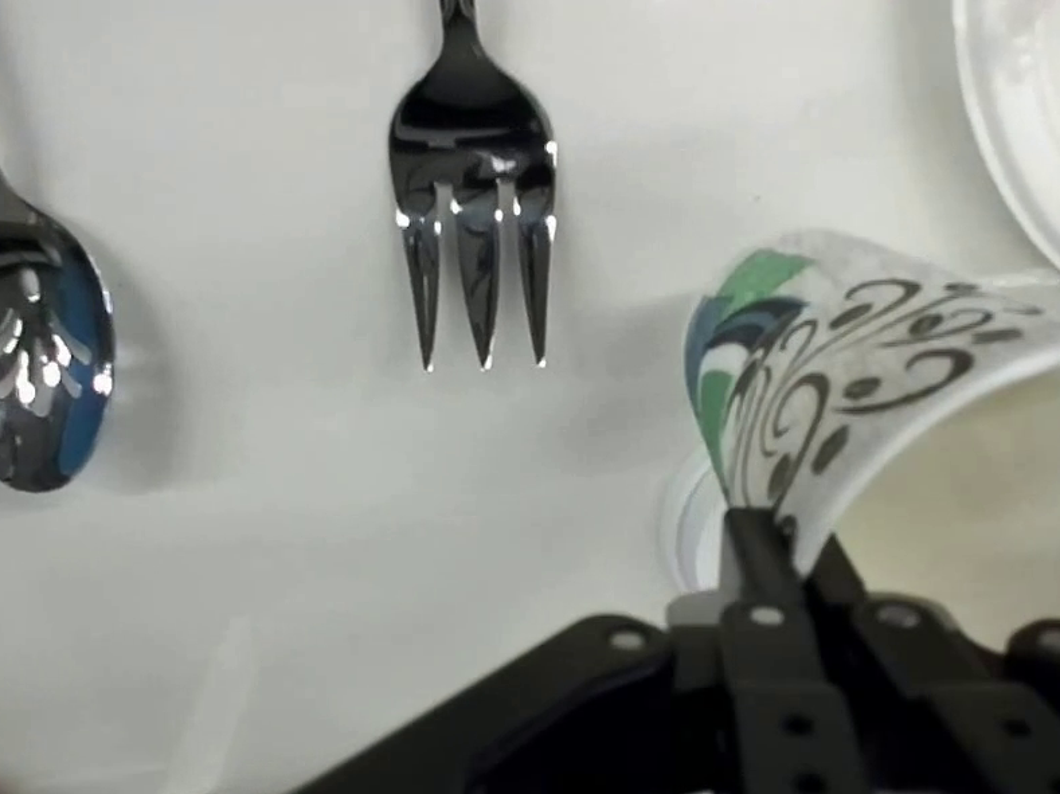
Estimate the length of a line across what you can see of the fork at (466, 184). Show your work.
True span ~ 4.1 cm
Edges: (392, 186), (555, 182)
Span in the image = sqrt((555 - 392)**2 + (186 - 182)**2) = 163 px
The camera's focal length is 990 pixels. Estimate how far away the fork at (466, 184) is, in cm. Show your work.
Depth = focal length * true span / span in the image = 990 * 4.1 / 163 = 24.9 cm
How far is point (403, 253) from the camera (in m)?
0.268
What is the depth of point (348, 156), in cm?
25.5
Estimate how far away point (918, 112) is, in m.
0.259
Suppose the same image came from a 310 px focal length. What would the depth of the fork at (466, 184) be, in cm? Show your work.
Depth = focal length * true span / span in the image = 310 * 4.1 / 163 = 7.8 cm
